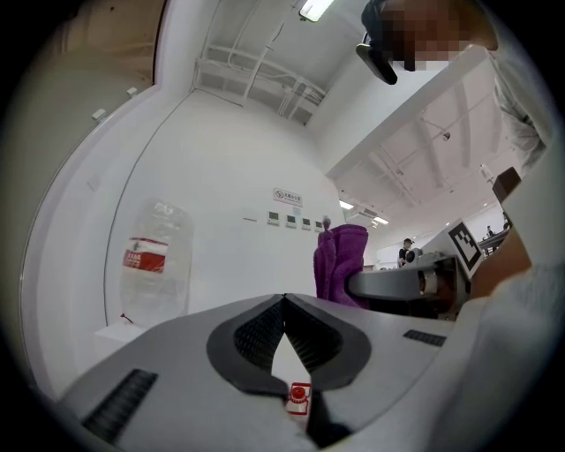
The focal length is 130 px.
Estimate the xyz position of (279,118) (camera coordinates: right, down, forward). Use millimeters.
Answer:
(-75, -1593, 1676)

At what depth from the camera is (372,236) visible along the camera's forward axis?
5.21 meters

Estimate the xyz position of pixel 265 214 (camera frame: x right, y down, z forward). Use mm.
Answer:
(-130, -70, 892)

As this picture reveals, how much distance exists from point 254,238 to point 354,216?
157.50 inches

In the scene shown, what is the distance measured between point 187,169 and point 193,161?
0.286 feet

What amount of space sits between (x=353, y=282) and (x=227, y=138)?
1352 mm

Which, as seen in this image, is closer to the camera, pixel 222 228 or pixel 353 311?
pixel 353 311

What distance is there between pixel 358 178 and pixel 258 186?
3.36 m

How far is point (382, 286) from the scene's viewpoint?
0.10 metres

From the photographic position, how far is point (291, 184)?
3.771 ft

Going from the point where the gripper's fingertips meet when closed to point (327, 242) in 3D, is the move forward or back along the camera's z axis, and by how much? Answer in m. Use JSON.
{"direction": "forward", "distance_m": 0.020}

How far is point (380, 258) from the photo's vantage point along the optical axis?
18.609 feet

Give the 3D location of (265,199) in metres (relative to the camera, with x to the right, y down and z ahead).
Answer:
(-0.138, -0.183, 0.941)

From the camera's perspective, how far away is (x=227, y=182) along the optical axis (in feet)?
2.77

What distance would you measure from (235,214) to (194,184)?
0.33 meters

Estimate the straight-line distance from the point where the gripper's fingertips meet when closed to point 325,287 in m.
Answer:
0.04

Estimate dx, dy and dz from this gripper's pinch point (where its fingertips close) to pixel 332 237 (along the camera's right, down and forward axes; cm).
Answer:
(4.2, -4.1, 2.4)

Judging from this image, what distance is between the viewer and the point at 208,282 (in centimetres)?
57.9

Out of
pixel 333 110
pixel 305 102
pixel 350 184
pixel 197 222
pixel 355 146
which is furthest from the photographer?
pixel 350 184

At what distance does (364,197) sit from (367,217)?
0.70 metres

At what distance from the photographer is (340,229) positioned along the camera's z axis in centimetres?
13.7

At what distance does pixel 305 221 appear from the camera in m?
1.06

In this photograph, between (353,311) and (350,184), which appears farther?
(350,184)

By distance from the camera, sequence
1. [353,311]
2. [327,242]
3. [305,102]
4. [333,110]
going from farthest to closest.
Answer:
[305,102]
[333,110]
[327,242]
[353,311]

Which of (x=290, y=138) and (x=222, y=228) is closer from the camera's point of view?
(x=222, y=228)

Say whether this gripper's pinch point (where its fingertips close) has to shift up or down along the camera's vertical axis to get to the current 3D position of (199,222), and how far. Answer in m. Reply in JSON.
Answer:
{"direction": "up", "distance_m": 0.071}

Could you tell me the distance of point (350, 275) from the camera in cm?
12.3
